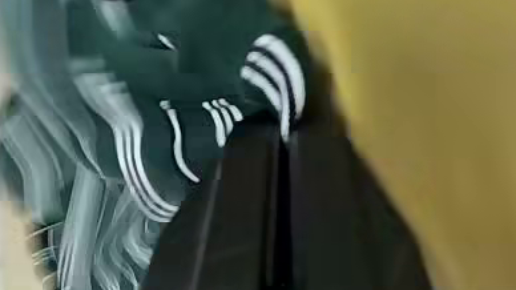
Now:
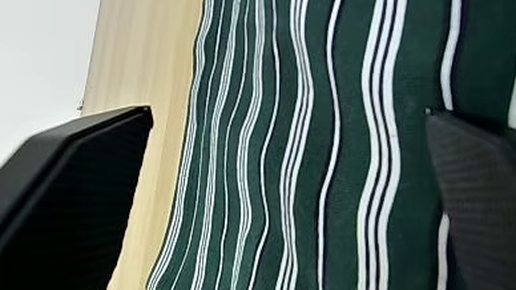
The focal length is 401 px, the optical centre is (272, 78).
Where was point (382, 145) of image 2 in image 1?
moved
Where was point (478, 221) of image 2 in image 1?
on the gripper
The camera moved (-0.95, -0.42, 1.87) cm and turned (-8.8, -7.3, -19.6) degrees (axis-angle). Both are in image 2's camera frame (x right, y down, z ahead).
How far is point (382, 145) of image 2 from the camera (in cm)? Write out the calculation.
Match in image 1: it moved, so can't triangulate
Estimated depth ≈ 11.7 cm
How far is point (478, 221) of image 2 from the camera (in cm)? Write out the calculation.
Match in image 1: it moves with the camera, so can't triangulate
Estimated depth ≈ 7.2 cm
